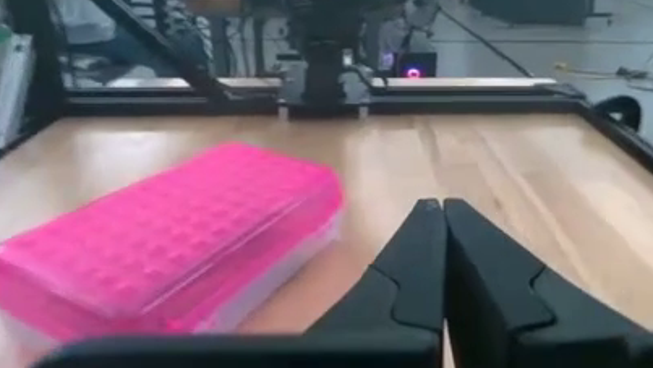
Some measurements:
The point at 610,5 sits 472.4 cm from the camera.
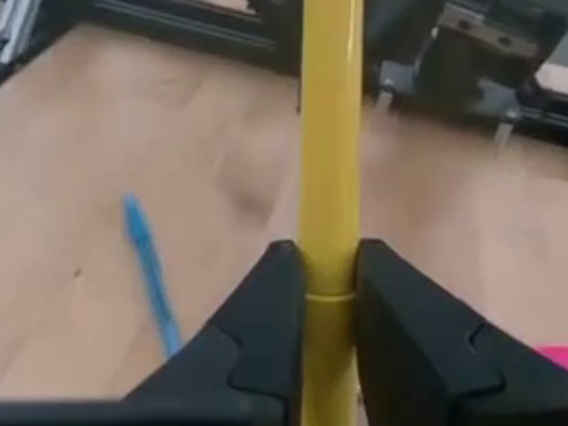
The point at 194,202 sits 41.6 cm from the camera.
